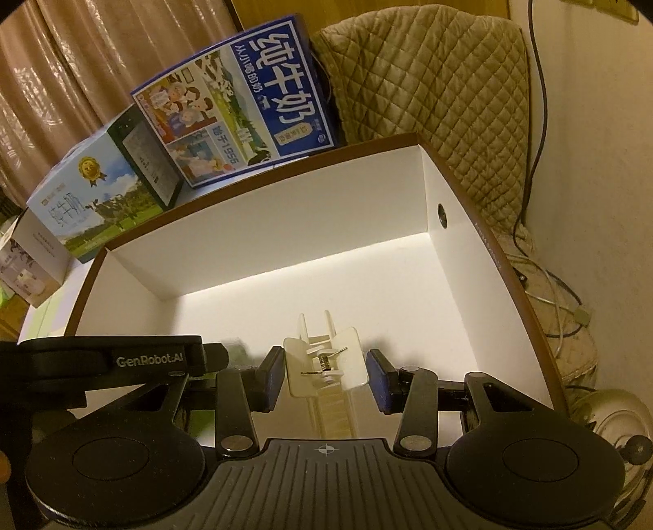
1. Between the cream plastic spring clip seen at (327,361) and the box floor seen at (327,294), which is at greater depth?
box floor
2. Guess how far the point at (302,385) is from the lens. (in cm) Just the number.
13.7
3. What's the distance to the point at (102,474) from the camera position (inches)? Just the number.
1.5
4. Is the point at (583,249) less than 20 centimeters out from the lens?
no
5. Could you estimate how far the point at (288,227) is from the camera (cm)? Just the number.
28.2
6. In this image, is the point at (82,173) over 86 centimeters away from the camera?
no
